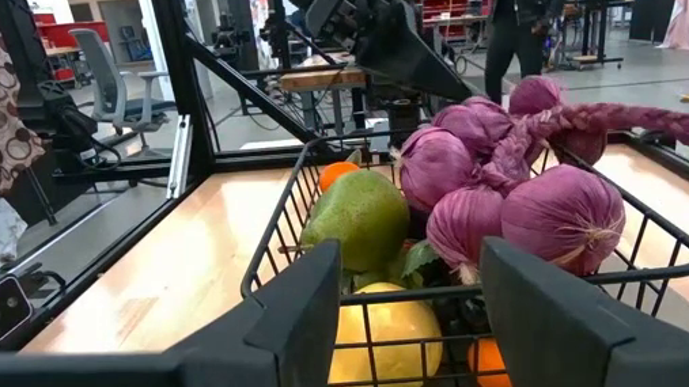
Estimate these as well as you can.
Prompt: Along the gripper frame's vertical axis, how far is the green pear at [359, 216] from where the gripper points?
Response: down by 7.4 cm

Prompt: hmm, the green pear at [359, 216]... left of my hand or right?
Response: left

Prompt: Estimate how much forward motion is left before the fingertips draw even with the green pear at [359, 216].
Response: about 18.3 cm

